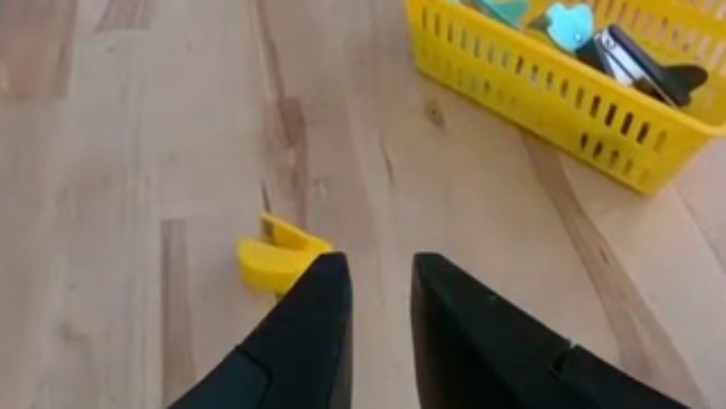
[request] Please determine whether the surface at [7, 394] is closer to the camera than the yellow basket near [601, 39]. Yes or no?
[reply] yes
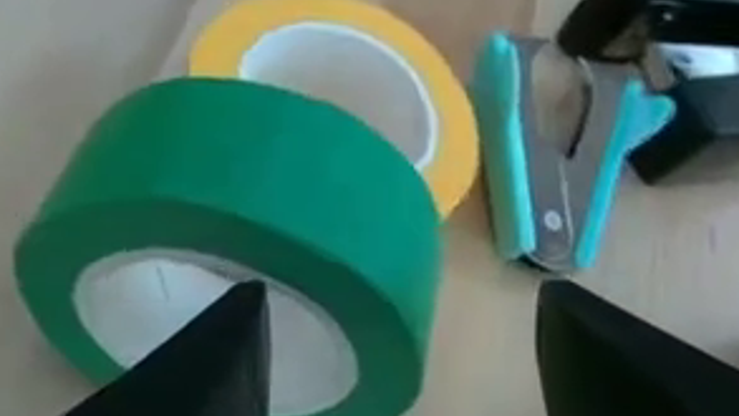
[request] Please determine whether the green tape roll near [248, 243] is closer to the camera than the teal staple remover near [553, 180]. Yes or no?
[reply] yes
